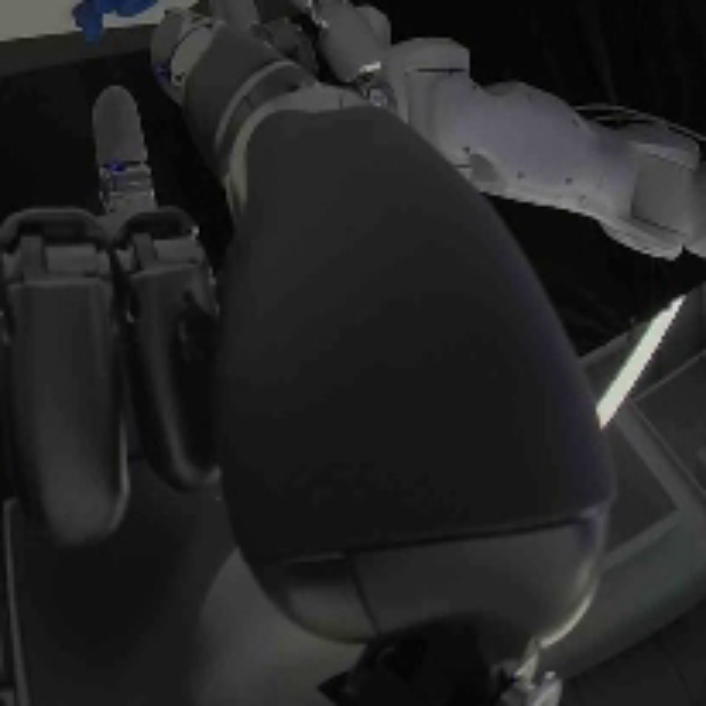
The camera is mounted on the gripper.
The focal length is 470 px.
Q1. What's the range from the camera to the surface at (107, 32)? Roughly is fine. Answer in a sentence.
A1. The z-distance from the camera to the surface at (107, 32) is 32 cm.

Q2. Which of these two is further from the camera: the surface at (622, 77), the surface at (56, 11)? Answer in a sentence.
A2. Of the surface at (622, 77) and the surface at (56, 11), the one sitting further away is the surface at (622, 77).

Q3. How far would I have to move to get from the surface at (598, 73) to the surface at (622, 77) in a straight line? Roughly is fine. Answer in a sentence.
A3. The segment joining the surface at (598, 73) and the surface at (622, 77) has a length of 9 cm.

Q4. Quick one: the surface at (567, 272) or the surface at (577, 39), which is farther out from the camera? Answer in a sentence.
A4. Looking at the surface at (577, 39) and the surface at (567, 272), the one further back is the surface at (567, 272).

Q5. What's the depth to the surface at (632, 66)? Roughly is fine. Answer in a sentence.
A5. From where the picture was taken, the surface at (632, 66) is about 113 cm away.

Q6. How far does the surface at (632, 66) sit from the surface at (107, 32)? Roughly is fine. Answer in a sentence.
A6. The 3D distance between the surface at (107, 32) and the surface at (632, 66) comes to 139 cm.

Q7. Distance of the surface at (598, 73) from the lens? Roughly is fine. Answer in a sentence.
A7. The image puts the surface at (598, 73) at a depth of 112 cm.

